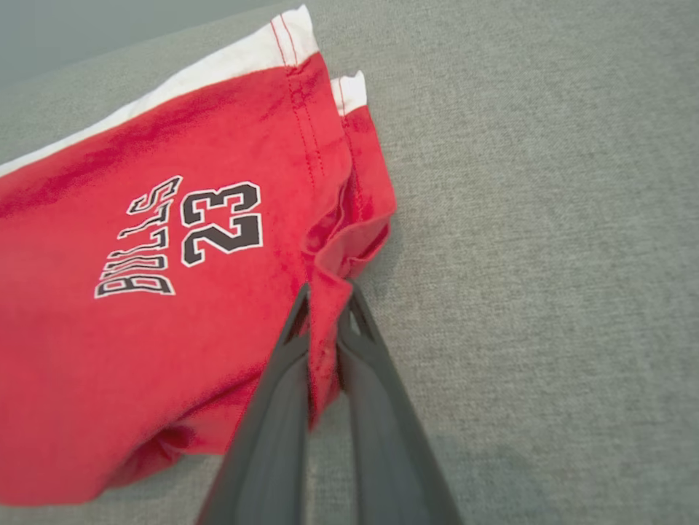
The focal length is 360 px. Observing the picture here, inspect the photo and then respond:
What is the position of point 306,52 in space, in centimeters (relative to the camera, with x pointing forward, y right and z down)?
(15.9, -1.9, -9.5)

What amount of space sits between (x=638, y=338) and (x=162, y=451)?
0.15 m

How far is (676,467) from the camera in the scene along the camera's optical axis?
0.10 metres

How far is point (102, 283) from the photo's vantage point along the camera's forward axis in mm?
129

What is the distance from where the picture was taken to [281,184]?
0.14m

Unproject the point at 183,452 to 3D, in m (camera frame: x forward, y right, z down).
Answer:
(0.110, -0.053, 0.061)

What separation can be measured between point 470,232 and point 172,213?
11.6 centimetres

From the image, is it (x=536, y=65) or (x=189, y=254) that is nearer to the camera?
(x=189, y=254)

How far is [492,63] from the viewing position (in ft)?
0.58

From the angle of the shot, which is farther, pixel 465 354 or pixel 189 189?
pixel 189 189

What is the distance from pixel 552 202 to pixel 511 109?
50 mm

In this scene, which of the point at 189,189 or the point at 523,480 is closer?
the point at 523,480

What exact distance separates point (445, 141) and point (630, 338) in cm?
9.7

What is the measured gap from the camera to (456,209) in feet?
0.47

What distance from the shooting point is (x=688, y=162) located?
137 millimetres

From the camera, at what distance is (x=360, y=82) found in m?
0.17

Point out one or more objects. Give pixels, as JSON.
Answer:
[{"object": "shorts", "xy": [69, 343]}]

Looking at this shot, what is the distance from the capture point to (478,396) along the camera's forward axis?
0.11 m
